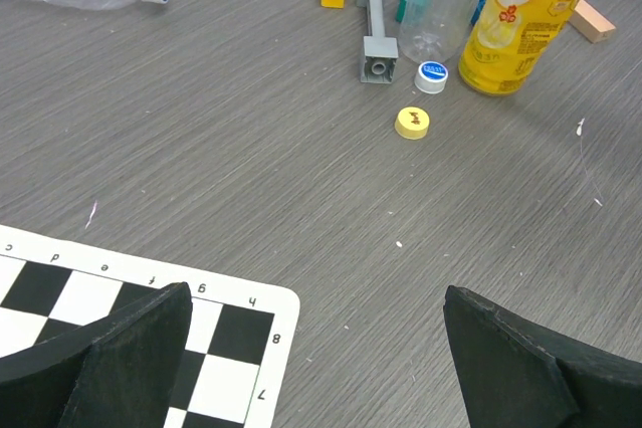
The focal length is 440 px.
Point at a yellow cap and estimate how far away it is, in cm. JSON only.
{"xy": [411, 121], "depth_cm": 39.1}
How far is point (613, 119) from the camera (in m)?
0.427
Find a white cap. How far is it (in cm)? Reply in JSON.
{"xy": [432, 74], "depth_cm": 41.8}
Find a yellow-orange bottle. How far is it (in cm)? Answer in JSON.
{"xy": [520, 24], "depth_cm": 36.2}
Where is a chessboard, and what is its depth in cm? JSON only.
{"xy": [3, 286], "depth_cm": 30.0}
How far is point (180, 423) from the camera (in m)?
0.266
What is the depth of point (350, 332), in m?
0.303
